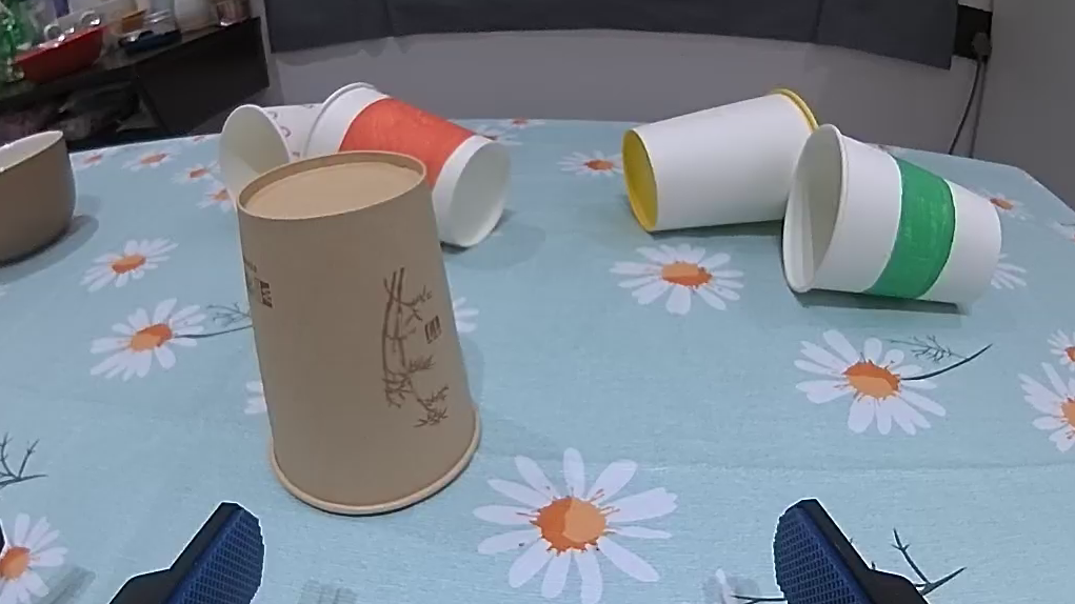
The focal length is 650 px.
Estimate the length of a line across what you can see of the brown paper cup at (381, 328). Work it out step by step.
Real size ≈ 5.3 cm
Opposite edges: (257, 353), (451, 314)
Apparent size = sqrt((451 - 257)^2 + (353 - 314)^2) = 198 px
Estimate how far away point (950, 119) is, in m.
0.853
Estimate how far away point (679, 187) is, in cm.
29.3
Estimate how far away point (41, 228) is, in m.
0.348
